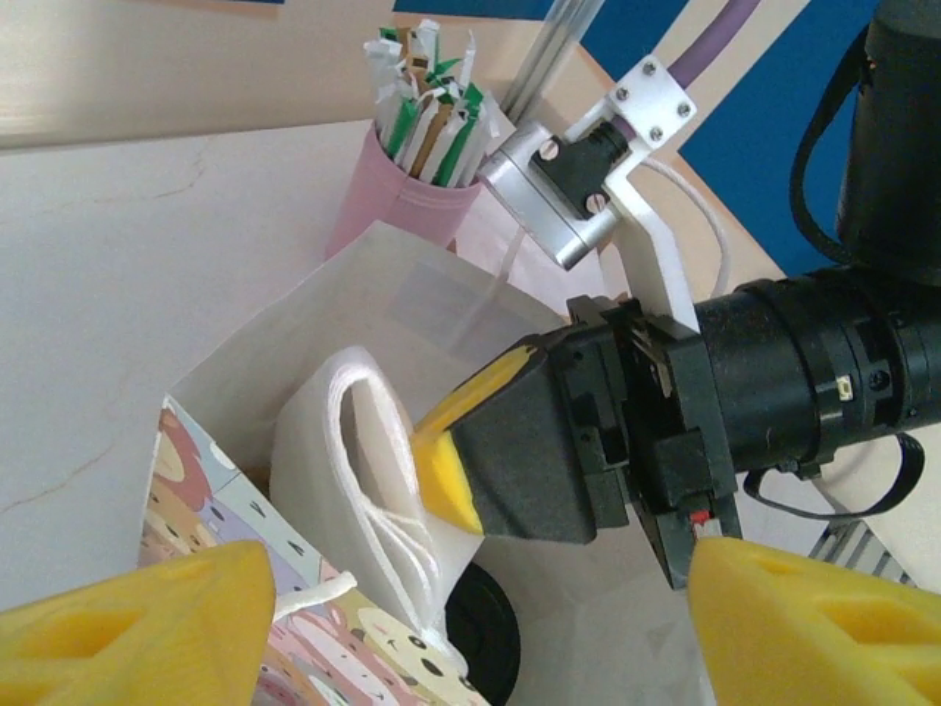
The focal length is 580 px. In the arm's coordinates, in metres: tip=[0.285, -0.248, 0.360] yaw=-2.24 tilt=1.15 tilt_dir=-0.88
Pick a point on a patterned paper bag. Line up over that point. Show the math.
Patterned paper bag: pixel (199, 471)
Spot straight below the gripper: below the image
Error right in the image: about -0.050 m
Error up in the image: about 0.045 m
Image right, in the arm's axes = (cos(yaw), sin(yaw)) = (cos(-2.24), sin(-2.24)) = (-0.620, -0.784)
Image up, in the arm's axes = (-sin(yaw), cos(yaw)) = (0.784, -0.620)
Move = error right * image right + error up * image up = -0.050 * (-0.620, -0.784) + 0.045 * (0.784, -0.620) = (0.066, 0.011) m
Goal = tip + move = (0.285, -0.248) + (0.066, 0.011) = (0.351, -0.237) m
Length of the move = sqrt(0.066^2 + 0.011^2) = 0.067 m
Lined up already (within 0.02 m)? 0.067 >= 0.02, so no
